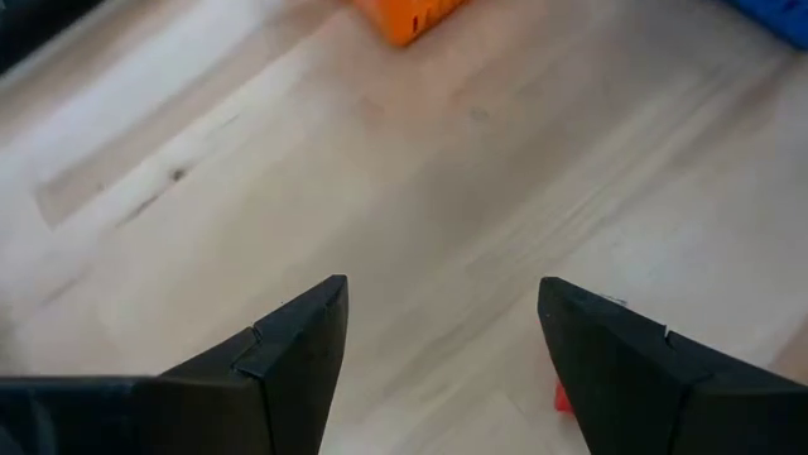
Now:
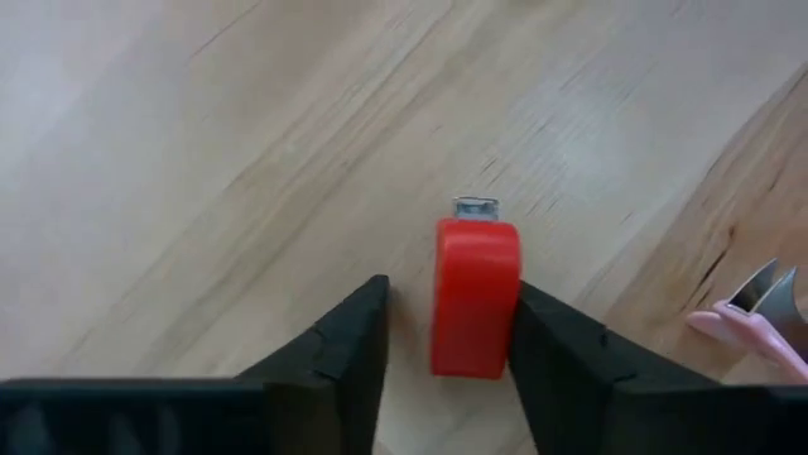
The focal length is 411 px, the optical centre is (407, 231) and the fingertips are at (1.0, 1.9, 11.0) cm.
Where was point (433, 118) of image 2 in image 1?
[612, 236]
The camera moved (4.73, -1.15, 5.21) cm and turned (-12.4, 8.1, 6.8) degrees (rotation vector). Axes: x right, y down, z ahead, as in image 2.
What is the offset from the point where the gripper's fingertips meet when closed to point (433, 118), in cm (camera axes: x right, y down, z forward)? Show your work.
In image 1: (612, 236)
Lens distortion: small
Corrected for the turn = (612, 236) rotated by (12.4, -8.1, -6.8) degrees = (542, 128)
Parallax in x = 542 - 433 = 109 px
Pixels from centre = 542 - 407 = 135 px
Depth = (focal length · move right - pixels from centre · move ahead) / parallax = (411 · 4.73 - 135 · 5.21) / 109 = (1944.03 - 703.35) / 109 = 1240.68 / 109 = 11.4 cm
Right of the camera = (x - centre x) · depth / focal length = (433 - 407) · 11.4 / 411 = 0.7 cm
Down from the camera = (y - centre y) · depth / focal length = (118 - 231) · 11.4 / 411 = -3.1 cm
Offset = (right, down, depth) - fingertips = (0.7, -3.1, 11.4) - (1.0, 1.9, 11.0) = (-0.3, -5.0, 0.4) cm
If I closed now, would that point be between the fingertips? no
